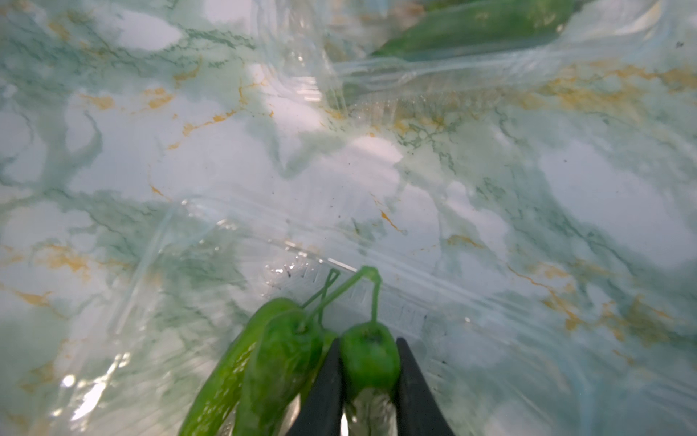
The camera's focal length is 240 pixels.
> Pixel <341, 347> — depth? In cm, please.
About 8 cm.
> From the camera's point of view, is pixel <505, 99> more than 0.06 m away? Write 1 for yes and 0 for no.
1
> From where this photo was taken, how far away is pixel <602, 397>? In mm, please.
I'd say 117 mm.
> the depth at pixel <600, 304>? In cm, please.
Roughly 12 cm from the viewpoint.
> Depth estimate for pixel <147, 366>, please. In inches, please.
Roughly 5 in from the viewpoint.
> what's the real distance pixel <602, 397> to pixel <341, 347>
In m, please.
Best guess: 0.13 m.
